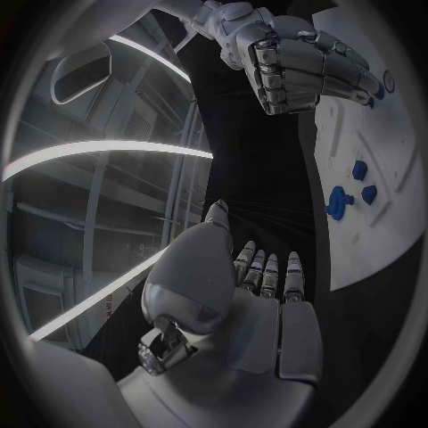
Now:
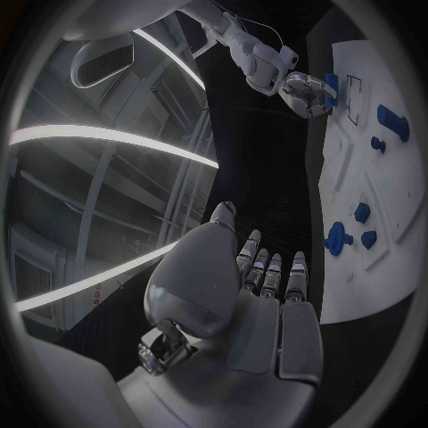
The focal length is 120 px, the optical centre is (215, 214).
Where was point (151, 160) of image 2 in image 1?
[144, 162]
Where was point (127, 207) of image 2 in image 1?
[127, 214]
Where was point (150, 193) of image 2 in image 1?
[148, 196]
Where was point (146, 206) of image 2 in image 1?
[146, 209]
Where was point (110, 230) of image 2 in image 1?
[113, 240]
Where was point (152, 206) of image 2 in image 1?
[152, 208]
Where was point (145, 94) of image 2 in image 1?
[131, 99]
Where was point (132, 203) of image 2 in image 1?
[131, 209]
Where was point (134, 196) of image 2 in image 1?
[132, 202]
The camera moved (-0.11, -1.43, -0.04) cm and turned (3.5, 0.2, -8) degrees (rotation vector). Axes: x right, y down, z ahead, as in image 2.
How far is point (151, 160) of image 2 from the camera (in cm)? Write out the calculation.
Same point in image 1: (144, 162)
Lens distortion: too large to triangulate
Estimated depth ≈ 235.6 cm
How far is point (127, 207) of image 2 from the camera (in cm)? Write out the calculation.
Same point in image 1: (127, 214)
Lens distortion: too large to triangulate
Estimated depth ≈ 209.9 cm
